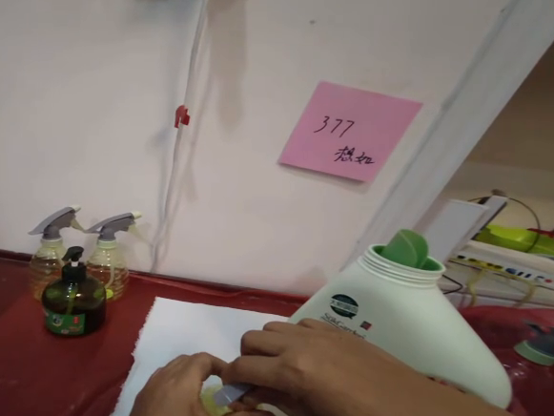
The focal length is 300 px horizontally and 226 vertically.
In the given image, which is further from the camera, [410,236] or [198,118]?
[198,118]

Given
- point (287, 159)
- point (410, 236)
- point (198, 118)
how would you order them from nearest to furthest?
point (410, 236)
point (198, 118)
point (287, 159)

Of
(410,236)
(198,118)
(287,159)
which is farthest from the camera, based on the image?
(287,159)

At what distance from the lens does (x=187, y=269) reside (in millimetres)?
533

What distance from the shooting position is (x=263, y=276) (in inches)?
22.25

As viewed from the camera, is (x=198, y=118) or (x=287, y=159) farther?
(x=287, y=159)

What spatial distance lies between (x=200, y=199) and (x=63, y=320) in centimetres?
30.9

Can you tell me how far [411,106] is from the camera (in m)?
0.487

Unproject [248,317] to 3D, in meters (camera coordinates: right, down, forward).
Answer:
(-0.047, 0.236, 0.481)

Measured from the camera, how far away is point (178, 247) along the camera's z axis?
0.510m

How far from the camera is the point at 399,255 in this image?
0.286m

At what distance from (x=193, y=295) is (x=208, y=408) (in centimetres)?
29.9

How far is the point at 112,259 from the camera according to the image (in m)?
0.405

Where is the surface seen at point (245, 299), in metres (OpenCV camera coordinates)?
(-0.058, 0.217, 0.533)

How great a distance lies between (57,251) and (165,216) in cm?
18.6

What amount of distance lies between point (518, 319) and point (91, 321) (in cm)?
74.6

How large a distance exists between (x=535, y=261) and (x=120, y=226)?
87.6cm

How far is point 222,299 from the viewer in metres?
0.507

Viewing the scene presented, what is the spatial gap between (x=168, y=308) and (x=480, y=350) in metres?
0.368

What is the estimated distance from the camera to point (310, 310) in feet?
1.047

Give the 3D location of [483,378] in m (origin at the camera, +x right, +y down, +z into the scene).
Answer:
(0.143, 0.166, 0.261)

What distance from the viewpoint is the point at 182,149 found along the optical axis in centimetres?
43.9
